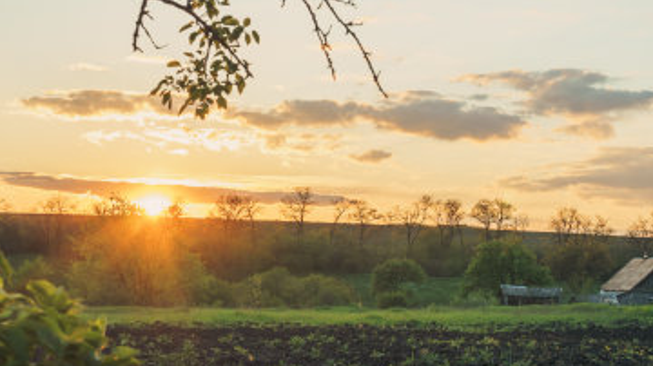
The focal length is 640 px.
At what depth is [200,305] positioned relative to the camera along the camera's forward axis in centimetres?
3929

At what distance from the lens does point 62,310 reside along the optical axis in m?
2.69

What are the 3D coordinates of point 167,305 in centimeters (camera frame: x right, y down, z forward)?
(-926, 713, 3796)

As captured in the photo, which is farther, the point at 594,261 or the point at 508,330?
the point at 594,261

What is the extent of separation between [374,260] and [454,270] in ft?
36.9

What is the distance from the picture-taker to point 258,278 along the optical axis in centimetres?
4376

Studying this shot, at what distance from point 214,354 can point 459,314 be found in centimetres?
1990

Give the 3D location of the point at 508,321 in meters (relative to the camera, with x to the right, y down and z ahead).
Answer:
(7.12, 5.39, 25.08)

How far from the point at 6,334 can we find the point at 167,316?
72.1ft

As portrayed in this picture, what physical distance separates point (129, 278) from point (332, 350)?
26729 mm

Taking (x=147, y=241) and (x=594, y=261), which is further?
(x=594, y=261)

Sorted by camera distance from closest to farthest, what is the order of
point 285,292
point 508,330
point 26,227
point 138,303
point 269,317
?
point 508,330
point 269,317
point 138,303
point 285,292
point 26,227

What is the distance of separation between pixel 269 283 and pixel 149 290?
10.9 m

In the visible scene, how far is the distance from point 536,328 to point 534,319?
18.9 ft

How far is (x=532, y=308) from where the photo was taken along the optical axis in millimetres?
36310

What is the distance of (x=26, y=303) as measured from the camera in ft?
9.11

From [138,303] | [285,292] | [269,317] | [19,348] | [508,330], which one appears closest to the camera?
[19,348]

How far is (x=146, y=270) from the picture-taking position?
122ft

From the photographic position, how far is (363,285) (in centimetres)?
7313

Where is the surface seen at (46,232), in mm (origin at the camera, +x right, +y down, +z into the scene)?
(-28673, 5051, 66299)

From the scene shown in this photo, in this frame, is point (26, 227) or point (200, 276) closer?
point (200, 276)

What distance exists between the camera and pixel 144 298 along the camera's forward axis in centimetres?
3682

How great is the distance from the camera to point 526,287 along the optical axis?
53.9m
